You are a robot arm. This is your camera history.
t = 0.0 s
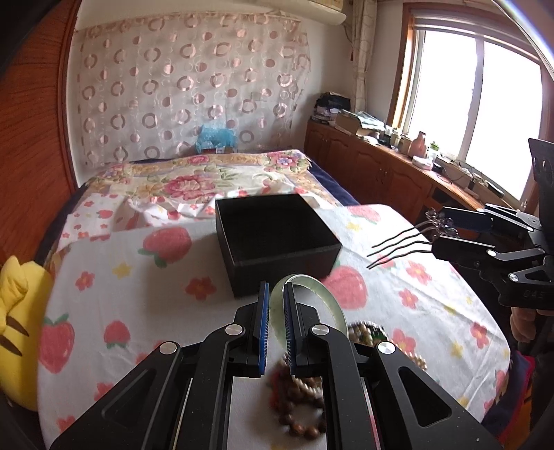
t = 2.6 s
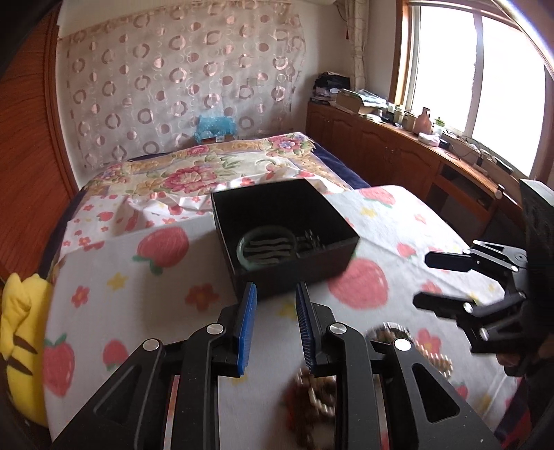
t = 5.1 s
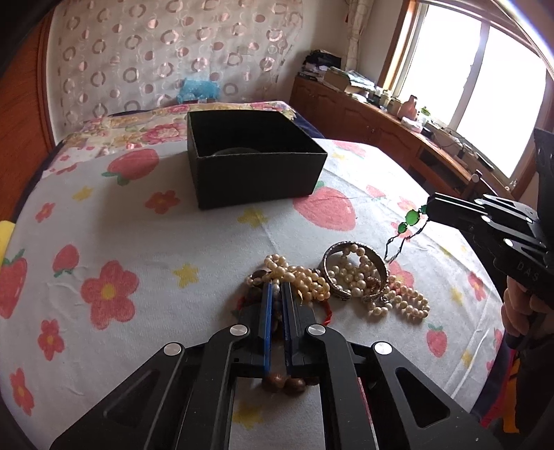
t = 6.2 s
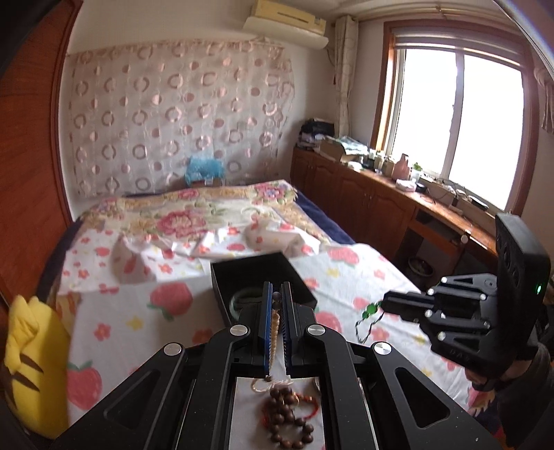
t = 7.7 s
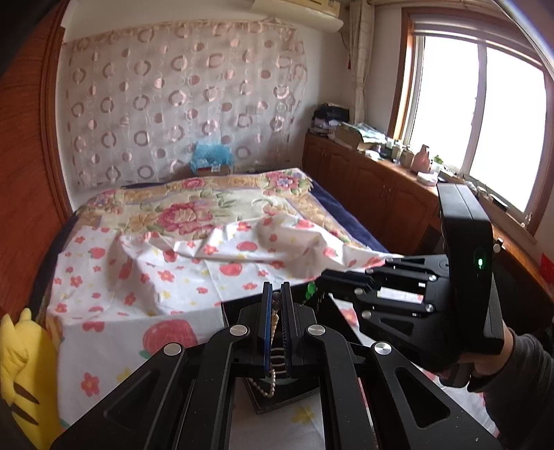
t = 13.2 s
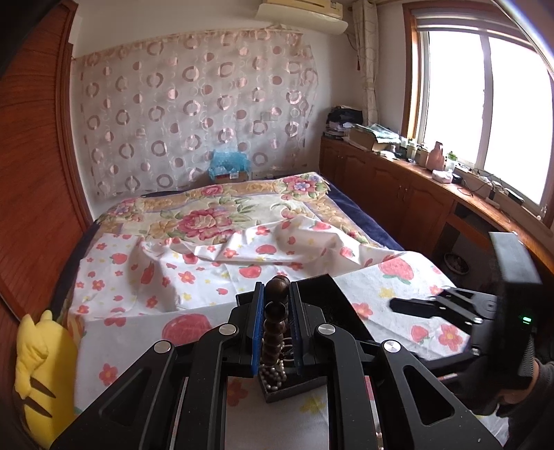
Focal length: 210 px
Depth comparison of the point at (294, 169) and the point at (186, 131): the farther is the point at (294, 169).
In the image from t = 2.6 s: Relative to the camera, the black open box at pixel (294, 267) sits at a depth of 0.19 m.
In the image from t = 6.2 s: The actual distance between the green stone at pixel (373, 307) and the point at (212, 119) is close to 2.07 m.
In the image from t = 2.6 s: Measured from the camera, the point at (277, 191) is 0.27 m away.
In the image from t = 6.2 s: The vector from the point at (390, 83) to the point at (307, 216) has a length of 1.64 m.
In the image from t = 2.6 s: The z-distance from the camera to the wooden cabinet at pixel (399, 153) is 1.21 m.
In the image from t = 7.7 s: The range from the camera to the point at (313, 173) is 2.13 m.
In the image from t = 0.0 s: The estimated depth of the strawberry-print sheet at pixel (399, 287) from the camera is 0.27 m.
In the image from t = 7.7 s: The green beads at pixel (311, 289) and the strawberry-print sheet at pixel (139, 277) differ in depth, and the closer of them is the green beads.
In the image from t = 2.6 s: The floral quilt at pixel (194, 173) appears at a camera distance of 1.00 m.
